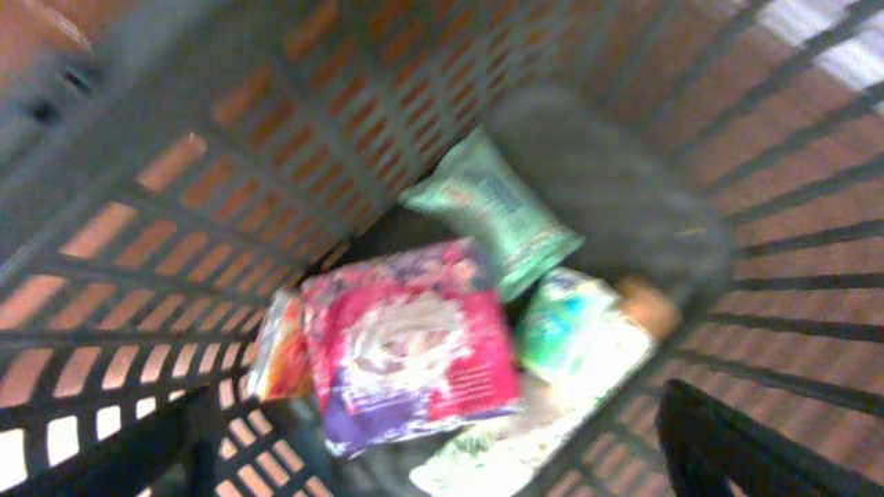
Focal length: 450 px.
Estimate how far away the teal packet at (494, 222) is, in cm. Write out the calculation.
True size ≈ 11.5 cm
Edge pixels: (440, 163), (542, 275)
Apparent size = √((542 − 440)² + (275 − 163)²) = 151 px
Depth = focal length × true size / apparent size = 450 × 11.5 / 151 = 34.3 cm
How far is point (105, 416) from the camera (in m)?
0.217
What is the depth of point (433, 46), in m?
0.238
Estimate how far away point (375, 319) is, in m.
0.295
